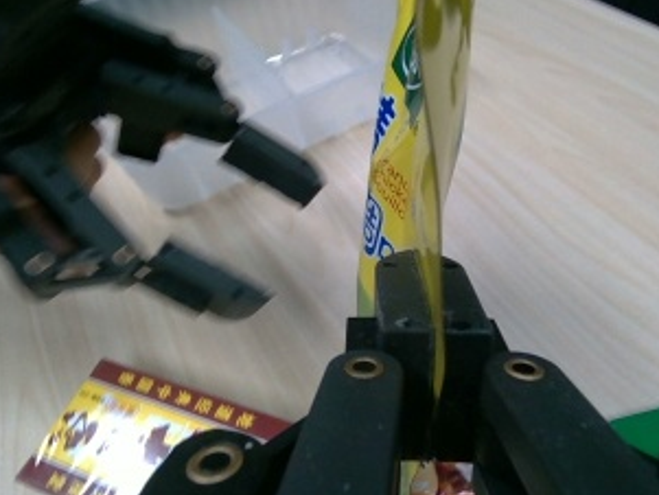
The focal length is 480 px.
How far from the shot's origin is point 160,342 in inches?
10.56

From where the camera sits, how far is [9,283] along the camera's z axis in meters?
0.315

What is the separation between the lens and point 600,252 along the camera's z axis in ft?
0.846

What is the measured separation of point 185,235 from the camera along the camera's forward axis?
31.7 centimetres

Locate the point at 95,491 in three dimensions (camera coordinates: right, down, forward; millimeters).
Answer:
(-96, 100, 200)

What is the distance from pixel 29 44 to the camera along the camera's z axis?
16.1 centimetres

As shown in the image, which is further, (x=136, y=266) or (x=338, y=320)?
(x=338, y=320)

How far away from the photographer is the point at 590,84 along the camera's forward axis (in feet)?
1.154

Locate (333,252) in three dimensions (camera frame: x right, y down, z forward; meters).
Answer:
(0.003, 0.003, 0.288)

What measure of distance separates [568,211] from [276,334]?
18.8cm

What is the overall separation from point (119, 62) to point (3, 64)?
39 millimetres

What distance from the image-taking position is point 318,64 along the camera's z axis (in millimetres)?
420

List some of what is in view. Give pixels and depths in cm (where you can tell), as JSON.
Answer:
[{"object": "bin", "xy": [263, 90], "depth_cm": 38.5}, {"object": "pouch", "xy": [419, 112]}]

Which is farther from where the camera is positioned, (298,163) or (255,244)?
(255,244)

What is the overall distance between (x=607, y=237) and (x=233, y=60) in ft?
1.046

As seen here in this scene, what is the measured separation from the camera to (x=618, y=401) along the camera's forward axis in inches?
8.17

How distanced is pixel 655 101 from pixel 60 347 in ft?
1.394

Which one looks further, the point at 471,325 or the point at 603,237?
the point at 603,237
